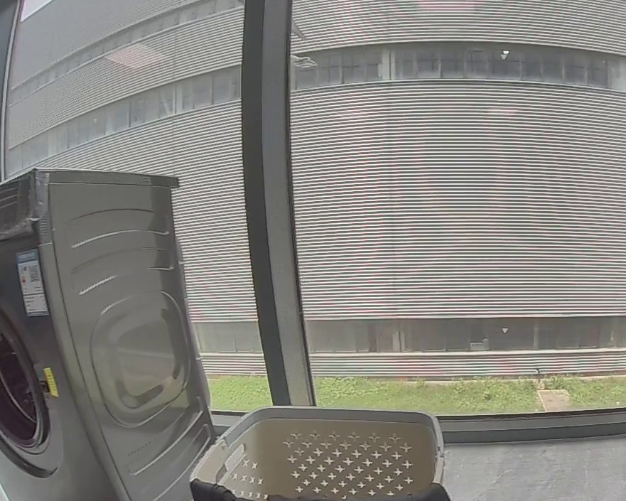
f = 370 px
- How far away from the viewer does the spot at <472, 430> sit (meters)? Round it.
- Approx. 0.96 m
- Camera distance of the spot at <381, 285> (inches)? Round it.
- Approx. 43 in
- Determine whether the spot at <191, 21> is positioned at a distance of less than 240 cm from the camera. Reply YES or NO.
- YES
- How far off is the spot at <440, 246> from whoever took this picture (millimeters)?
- Approx. 1020 mm
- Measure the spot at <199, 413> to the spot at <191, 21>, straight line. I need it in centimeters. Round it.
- Approx. 122 cm
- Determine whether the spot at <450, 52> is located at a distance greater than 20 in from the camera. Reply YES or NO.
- YES
